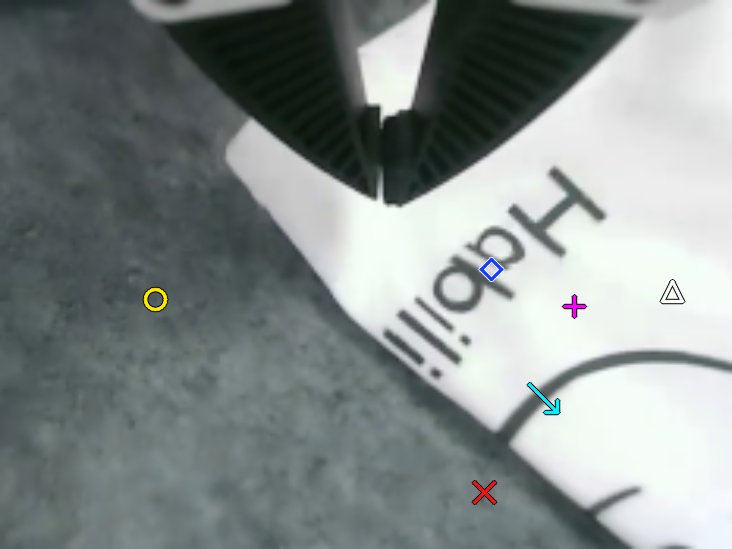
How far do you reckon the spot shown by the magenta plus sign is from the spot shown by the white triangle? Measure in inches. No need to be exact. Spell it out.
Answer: one inch
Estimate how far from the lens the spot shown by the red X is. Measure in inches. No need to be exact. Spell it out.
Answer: five inches
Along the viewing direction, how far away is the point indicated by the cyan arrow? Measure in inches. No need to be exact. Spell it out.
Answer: six inches
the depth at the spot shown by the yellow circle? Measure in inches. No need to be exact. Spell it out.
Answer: six inches
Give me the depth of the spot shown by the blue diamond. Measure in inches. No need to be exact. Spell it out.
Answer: six inches
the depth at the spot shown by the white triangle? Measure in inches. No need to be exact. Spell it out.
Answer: six inches
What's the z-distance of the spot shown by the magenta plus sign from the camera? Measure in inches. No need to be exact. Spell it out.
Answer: six inches
